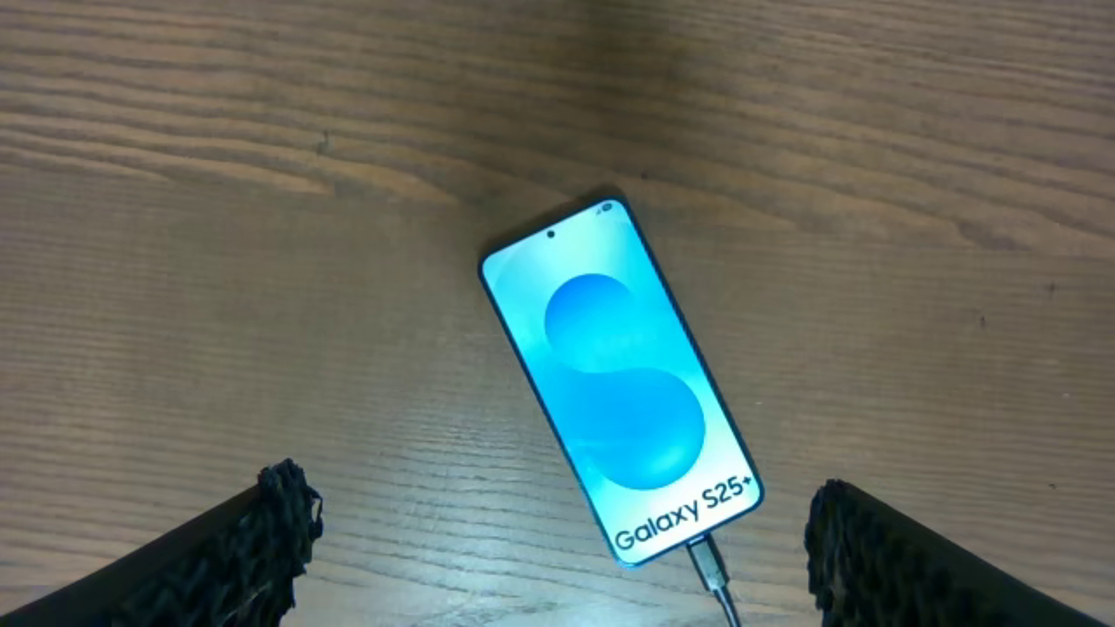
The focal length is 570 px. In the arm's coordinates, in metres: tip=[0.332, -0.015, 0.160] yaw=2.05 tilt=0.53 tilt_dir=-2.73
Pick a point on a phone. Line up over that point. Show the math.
Phone: pixel (570, 276)
Spot straight below the gripper: (543, 413)
Offset right in the image ~ 0.011 m
Offset up in the image ~ 0.062 m
Image right, in the arm's axes = (cos(yaw), sin(yaw)) = (cos(2.05), sin(2.05)) = (-0.461, 0.887)
Image up, in the arm's axes = (-sin(yaw), cos(yaw)) = (-0.887, -0.461)
Move = offset right * image right + offset up * image up = 0.011 * (-0.461, 0.887) + 0.062 * (-0.887, -0.461) = (-0.060, -0.019) m
Target = tip + move = (0.332, -0.015) + (-0.060, -0.019) = (0.272, -0.034) m
Length of the move = sqrt((-0.060)**2 + (-0.019)**2) = 0.063 m
Lined up already (within 0.02 m)? 0.063 >= 0.02, so no
